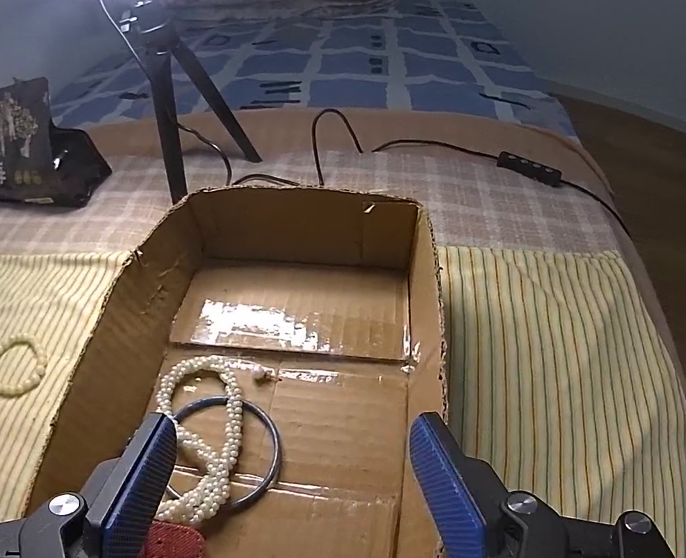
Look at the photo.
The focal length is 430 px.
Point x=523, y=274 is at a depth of 11.6 inches.
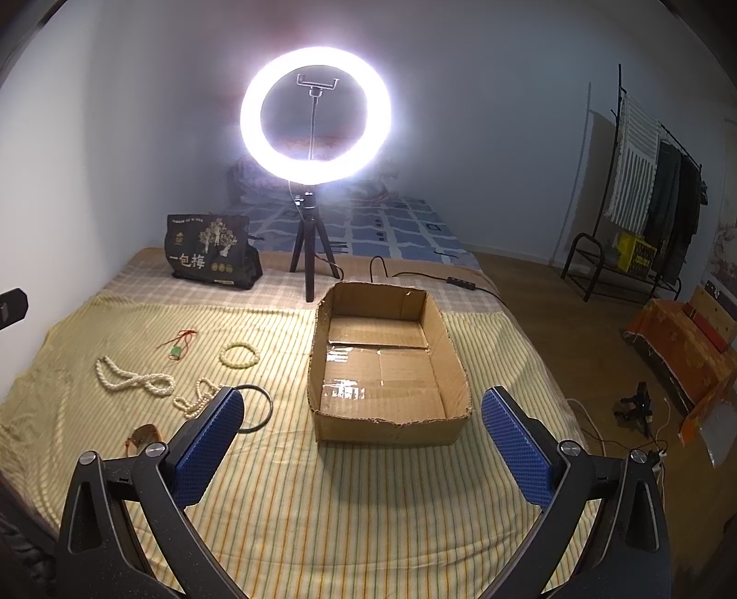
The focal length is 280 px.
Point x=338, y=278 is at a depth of 24.2 inches.
